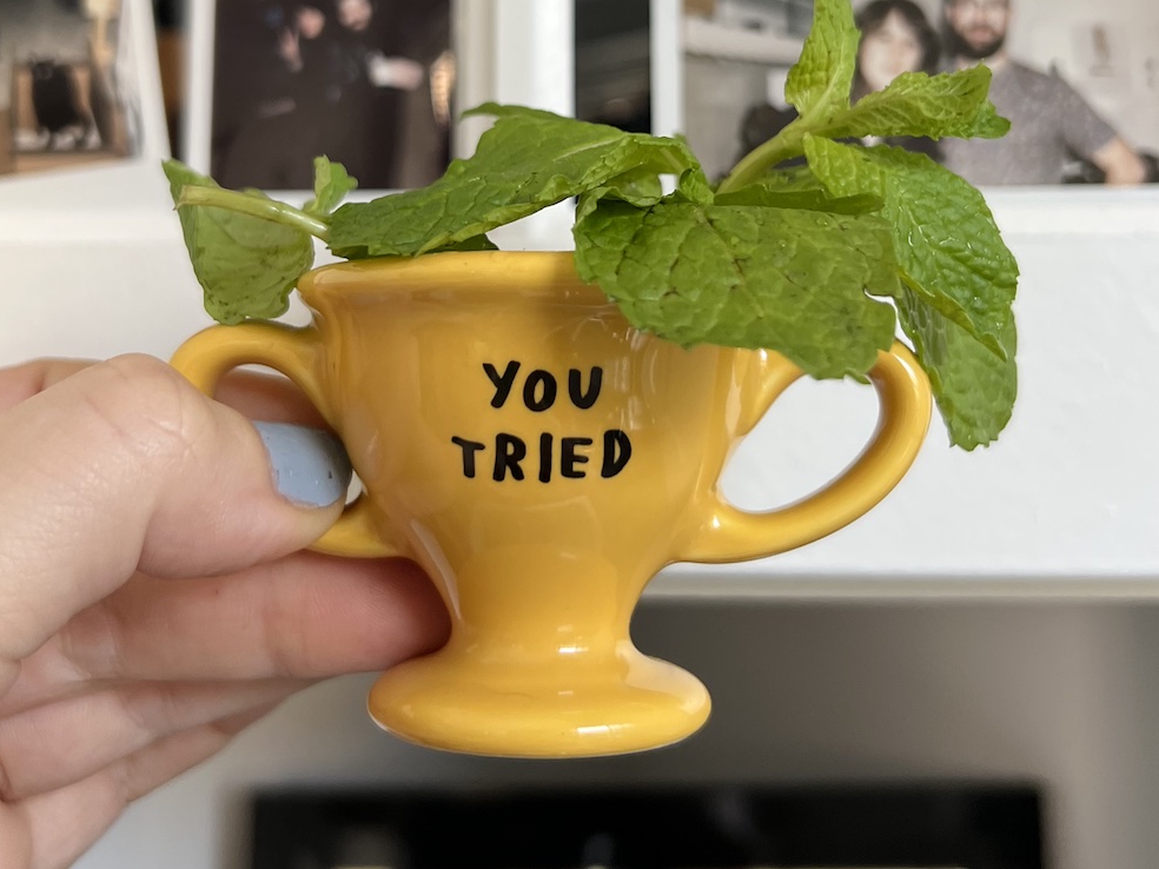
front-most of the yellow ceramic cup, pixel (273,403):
The yellow ceramic cup
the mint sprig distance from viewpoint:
23.3 centimetres
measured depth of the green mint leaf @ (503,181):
23.7 centimetres
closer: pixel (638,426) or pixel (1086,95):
Pixel (638,426)
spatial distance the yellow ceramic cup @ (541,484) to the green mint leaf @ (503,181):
4.2 centimetres
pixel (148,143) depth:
35.3 centimetres
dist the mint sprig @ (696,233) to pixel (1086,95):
13.8 centimetres
